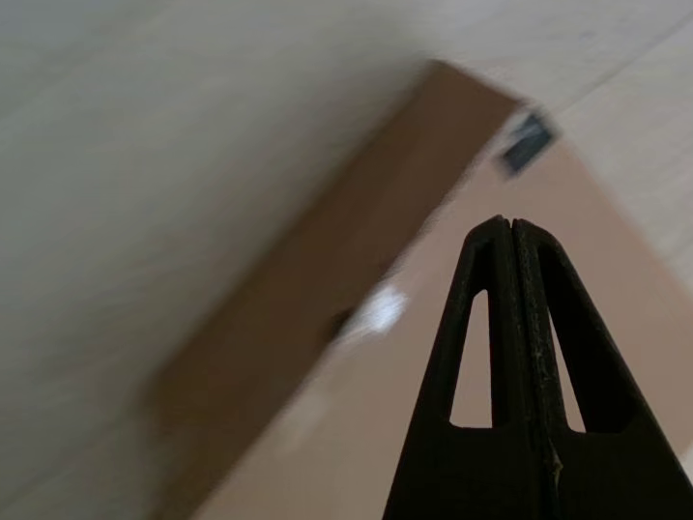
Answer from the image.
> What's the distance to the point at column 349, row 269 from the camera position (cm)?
35.4cm
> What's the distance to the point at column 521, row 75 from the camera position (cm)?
44.3cm
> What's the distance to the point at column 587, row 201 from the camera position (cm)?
33.7cm
